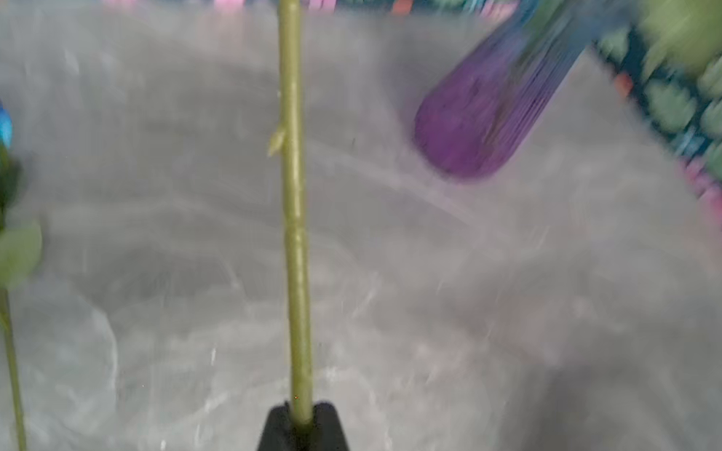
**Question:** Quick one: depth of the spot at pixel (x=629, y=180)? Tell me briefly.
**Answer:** 25.6 in from the camera.

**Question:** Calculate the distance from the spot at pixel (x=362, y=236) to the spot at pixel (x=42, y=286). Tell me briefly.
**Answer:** Around 10.1 in, point to point.

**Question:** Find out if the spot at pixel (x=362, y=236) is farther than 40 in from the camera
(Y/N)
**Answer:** N

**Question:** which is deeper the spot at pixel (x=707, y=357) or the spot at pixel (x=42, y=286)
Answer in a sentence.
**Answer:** I'd go with the spot at pixel (x=707, y=357).

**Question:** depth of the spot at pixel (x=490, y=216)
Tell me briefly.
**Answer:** 20.8 in.

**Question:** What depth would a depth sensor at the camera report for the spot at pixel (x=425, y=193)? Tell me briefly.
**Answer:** 19.9 in from the camera.

